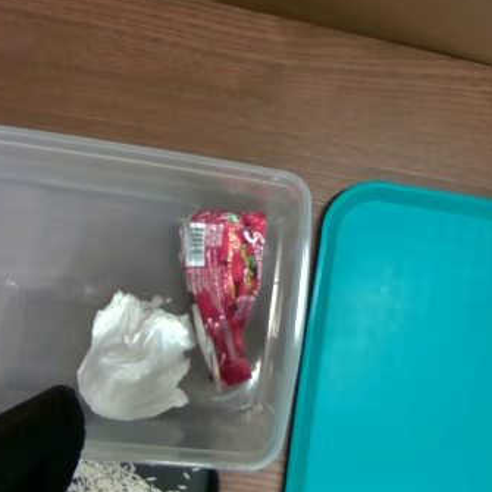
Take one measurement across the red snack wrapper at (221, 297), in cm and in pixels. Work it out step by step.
Physical size: about 12.2 cm
Edges: (218, 374), (225, 212)
Size in the image = sqrt((225 - 218)^2 + (374 - 212)^2) = 162 px
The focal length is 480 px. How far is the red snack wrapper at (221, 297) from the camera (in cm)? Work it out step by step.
Distance = focal length * physical size / size in the image = 480 * 12.2 / 162 = 36.1 cm
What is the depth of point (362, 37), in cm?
44.2
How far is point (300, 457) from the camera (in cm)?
38.5
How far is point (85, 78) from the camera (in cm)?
40.6
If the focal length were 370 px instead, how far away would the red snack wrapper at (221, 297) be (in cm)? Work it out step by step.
Distance = focal length * physical size / size in the image = 370 * 12.2 / 162 = 27.9 cm
